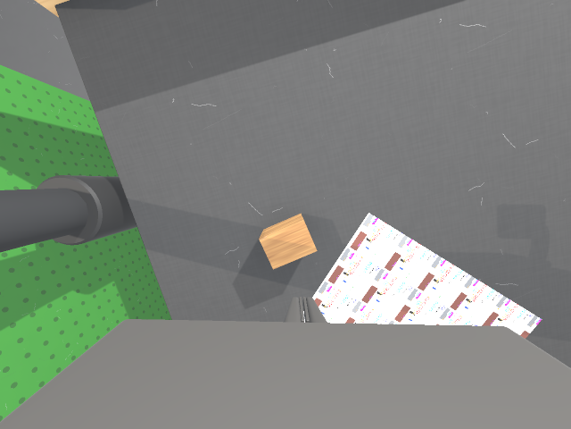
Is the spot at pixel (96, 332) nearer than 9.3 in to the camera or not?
No.

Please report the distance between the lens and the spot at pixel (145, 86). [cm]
27.5 cm.

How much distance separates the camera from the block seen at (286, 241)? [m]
0.251 m.

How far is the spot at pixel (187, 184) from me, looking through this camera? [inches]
11.5 in.

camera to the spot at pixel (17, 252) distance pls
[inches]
12.1 in.

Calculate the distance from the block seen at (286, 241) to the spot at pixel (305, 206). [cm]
6.6 cm.

